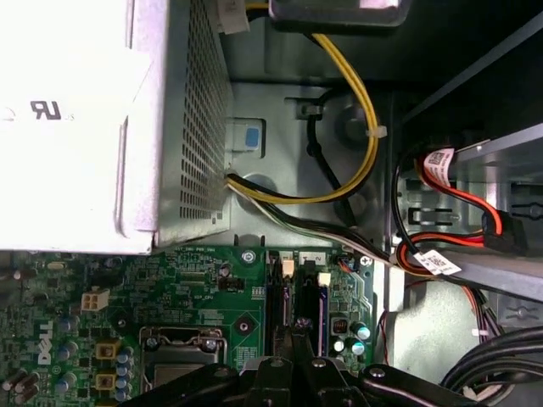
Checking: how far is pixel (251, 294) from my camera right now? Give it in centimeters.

20.8 cm or so.

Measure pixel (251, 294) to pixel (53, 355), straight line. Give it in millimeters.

That's roughly 127 mm.

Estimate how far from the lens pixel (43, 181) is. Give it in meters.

0.068 m.

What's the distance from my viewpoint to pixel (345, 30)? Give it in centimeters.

Approximately 7.5 cm.

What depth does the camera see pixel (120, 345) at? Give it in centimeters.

Estimated at 20.4 cm.

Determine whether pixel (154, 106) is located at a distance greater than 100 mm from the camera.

no

